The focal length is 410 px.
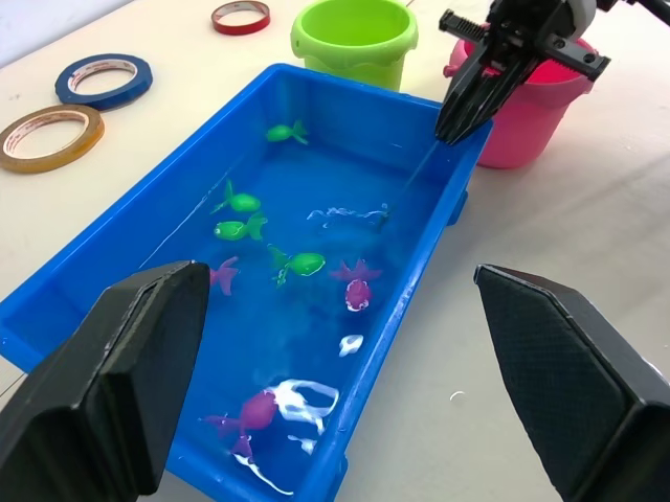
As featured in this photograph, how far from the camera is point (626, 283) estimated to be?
29.9 centimetres

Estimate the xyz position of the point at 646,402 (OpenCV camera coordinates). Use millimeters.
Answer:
(41, 20, 54)

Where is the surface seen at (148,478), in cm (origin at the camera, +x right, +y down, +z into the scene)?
(-2.9, 3.6, 6.5)

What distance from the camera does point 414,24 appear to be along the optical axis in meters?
0.36

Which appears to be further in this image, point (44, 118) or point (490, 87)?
point (44, 118)

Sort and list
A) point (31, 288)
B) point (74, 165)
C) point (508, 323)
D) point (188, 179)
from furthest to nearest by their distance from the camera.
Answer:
point (74, 165), point (188, 179), point (31, 288), point (508, 323)

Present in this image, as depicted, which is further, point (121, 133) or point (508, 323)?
point (121, 133)

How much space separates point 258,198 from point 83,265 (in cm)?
14.2

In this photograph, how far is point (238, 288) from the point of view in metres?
0.28

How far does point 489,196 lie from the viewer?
35.2cm

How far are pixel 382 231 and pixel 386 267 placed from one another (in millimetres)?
33

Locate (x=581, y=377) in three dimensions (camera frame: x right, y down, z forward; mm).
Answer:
(38, 19, 63)

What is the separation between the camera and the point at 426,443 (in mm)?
228

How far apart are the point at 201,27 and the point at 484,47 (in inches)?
18.96

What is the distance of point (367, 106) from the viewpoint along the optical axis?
12.71 inches

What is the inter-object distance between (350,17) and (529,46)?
22.8 centimetres

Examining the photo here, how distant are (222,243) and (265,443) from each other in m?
0.15

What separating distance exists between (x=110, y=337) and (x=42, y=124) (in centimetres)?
51.7

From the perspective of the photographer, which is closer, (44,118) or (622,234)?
(622,234)

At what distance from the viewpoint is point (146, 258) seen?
27.9 centimetres

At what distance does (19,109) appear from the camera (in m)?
0.47

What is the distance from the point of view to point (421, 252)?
0.740ft

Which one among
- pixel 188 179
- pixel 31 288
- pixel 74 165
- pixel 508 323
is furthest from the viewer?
pixel 74 165
